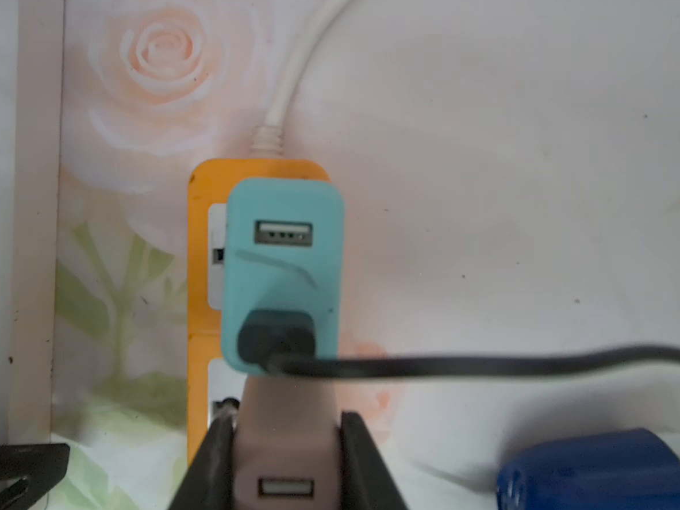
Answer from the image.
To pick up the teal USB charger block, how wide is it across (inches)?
I'd put it at 1.2 inches.
